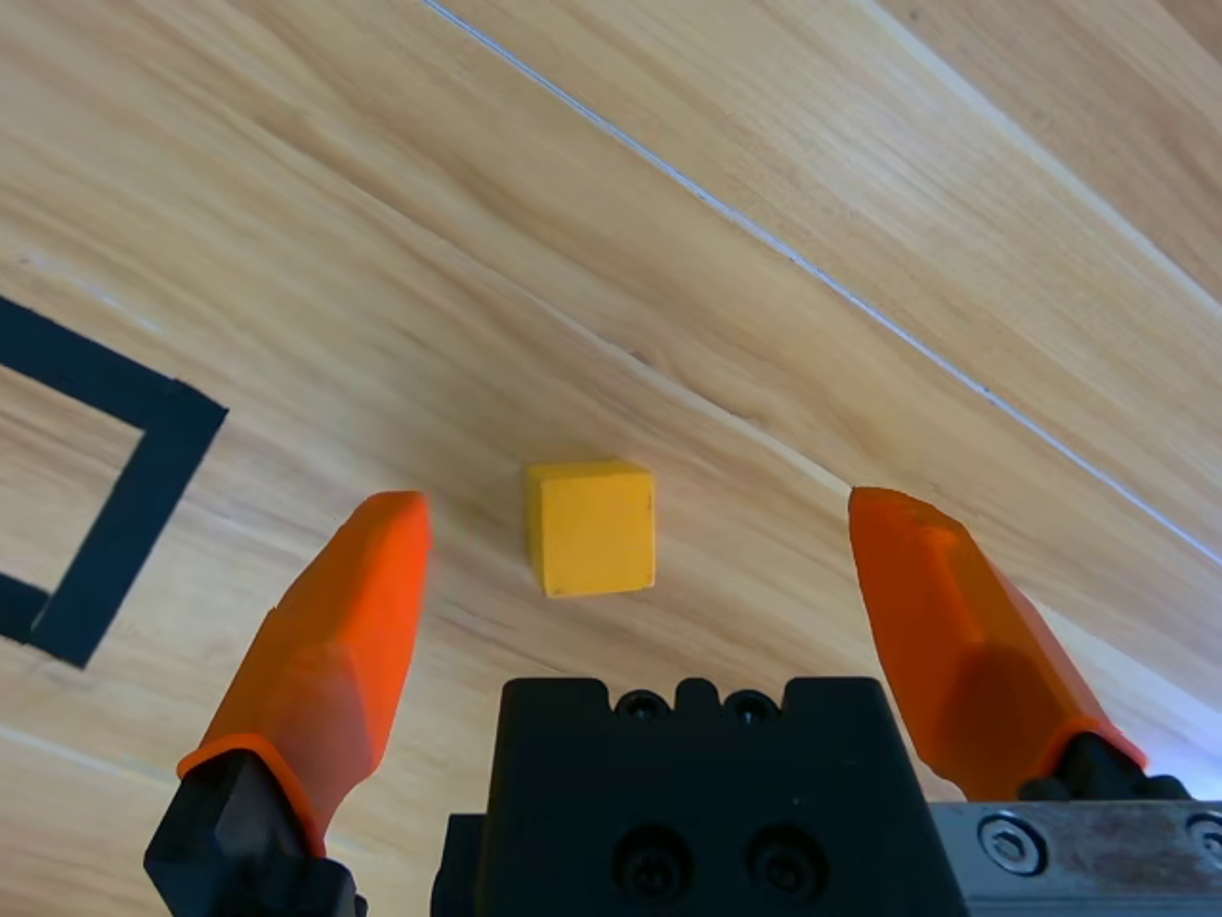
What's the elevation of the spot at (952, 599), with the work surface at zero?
0.18 m.

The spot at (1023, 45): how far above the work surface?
0.00 m.

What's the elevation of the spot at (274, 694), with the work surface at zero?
0.18 m.

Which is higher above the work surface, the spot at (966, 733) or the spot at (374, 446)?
The spot at (966, 733).

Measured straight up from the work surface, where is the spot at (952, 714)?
0.19 m.

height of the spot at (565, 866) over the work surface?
0.22 m.

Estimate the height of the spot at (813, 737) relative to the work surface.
0.21 m.

